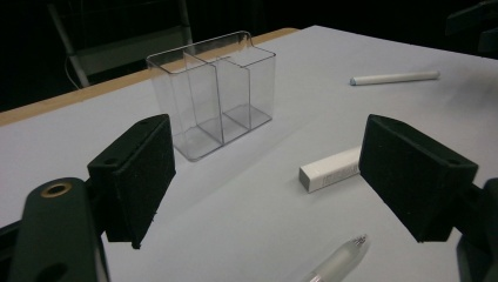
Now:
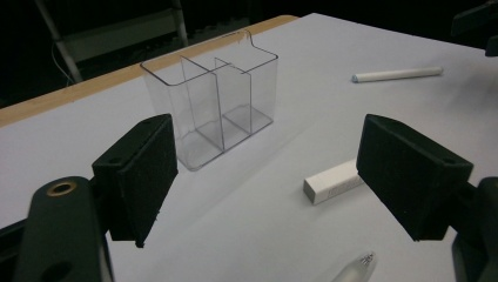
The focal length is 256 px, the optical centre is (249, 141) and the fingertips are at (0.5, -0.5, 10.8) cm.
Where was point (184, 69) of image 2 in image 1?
[187, 65]
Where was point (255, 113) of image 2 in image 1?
[254, 111]
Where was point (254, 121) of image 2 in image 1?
[253, 118]
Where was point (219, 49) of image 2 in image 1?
[219, 49]
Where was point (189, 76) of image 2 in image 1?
[190, 67]
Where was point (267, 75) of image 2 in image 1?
[265, 72]
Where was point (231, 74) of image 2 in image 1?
[232, 74]
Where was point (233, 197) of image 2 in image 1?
[230, 186]
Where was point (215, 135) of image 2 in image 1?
[215, 130]
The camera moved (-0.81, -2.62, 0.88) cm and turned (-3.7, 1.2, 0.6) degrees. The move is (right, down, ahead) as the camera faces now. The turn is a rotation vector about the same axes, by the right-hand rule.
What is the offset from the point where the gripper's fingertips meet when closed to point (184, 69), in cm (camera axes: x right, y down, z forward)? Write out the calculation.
In image 1: (187, 65)
Lens distortion: small
Without the rotation = (187, 65) rotated by (3.7, -1.2, -0.6) degrees = (179, 47)
Parallax in y = 47 - 69 = -22 px
Pixels from centre = 47 - 141 = -94 px
Depth = (focal length × move down - pixels from centre × move ahead) / parallax = (256 × (-2.62) - (-94) × 0.88) / (-22) = (-670.72 - (-82.72)) / (-22) = -588 / (-22) = 26.7 cm
Right of the camera = (x - centre x) × depth / focal length = (184 - 249) × 26.7 / 256 = -6.8 cm
Down from the camera = (y - centre y) × depth / focal length = (69 - 141) × 26.7 / 256 = -7.5 cm
Offset = (right, down, depth) - fingertips = (-6.8, -7.5, 26.7) - (0.5, -0.5, 10.8) = (-7.3, -7.0, 15.9) cm
Between the fingers? no
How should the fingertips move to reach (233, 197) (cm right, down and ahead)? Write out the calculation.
In image 1: (230, 186)
Lens distortion: small
Without the rotation = (230, 186) rotated by (3.7, -1.2, -0.6) degrees = (225, 169)
Parallax in y = 169 - 197 = -28 px
Pixels from centre = 169 - 141 = 28 px
Depth = (focal length × move down - pixels from centre × move ahead) / parallax = (256 × (-2.62) - 28 × 0.88) / (-28) = (-670.72 - 24.64) / (-28) = -695.36 / (-28) = 24.8 cm
Right of the camera = (x - centre x) × depth / focal length = (233 - 249) × 24.8 / 256 = -1.6 cm
Down from the camera = (y - centre y) × depth / focal length = (197 - 141) × 24.8 / 256 = 5.4 cm
Offset = (right, down, depth) - fingertips = (-1.6, 5.4, 24.8) - (0.5, -0.5, 10.8) = (-2.1, 5.9, 14.0) cm
Between the fingers? no
